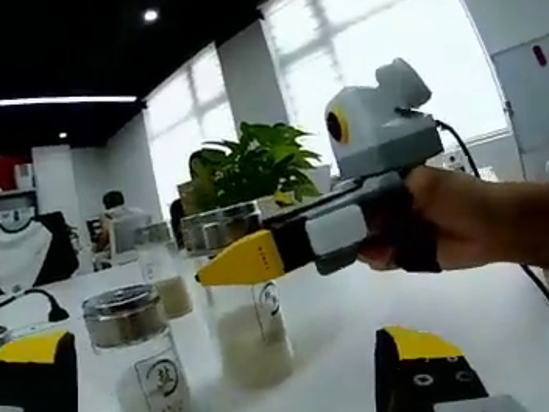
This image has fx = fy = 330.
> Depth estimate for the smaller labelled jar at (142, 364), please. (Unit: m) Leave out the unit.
0.14
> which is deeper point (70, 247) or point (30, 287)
point (70, 247)
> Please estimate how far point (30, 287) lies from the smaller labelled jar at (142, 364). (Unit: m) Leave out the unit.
1.05
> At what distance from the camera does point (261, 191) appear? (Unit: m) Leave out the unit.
0.95
